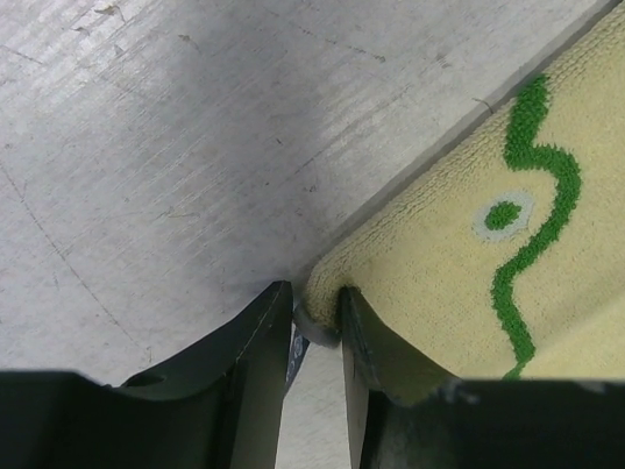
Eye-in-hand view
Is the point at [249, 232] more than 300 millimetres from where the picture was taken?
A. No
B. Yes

A.

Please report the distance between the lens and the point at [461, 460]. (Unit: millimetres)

29 millimetres

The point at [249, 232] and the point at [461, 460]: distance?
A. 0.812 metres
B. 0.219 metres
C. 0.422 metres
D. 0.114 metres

D.

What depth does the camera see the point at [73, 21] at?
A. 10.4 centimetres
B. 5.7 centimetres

A.

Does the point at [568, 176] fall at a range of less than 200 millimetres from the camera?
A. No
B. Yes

B.

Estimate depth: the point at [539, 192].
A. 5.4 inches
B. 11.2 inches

A.

